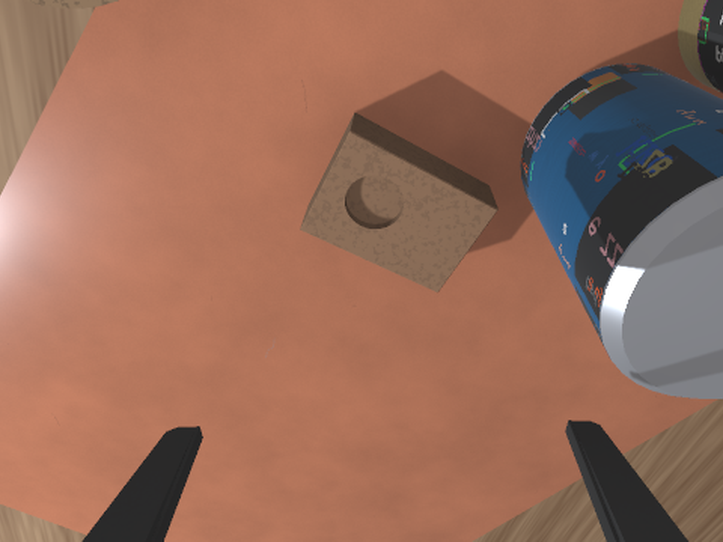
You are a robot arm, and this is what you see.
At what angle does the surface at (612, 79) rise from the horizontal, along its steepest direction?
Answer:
90°
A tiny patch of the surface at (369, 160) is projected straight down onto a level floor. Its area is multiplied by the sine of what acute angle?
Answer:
90°
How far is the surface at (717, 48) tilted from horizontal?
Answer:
90°
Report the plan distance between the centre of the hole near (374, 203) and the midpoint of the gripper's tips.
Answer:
0.021 m
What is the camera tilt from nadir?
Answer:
33°
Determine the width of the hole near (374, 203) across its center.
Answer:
0.024 m
